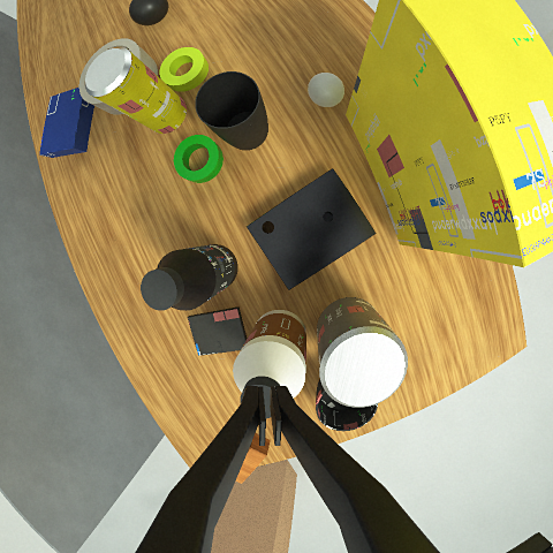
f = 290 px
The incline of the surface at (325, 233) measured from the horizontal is 0°.
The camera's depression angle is 79°.
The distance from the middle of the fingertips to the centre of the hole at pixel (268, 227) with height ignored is 4 in.
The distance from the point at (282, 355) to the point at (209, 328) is 5 in.
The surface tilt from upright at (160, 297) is 90°.
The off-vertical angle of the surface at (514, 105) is 90°.
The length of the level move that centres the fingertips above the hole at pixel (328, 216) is 4 in.
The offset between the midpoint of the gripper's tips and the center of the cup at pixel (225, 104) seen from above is 8 in.
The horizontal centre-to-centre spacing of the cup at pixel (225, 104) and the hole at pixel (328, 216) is 5 in.
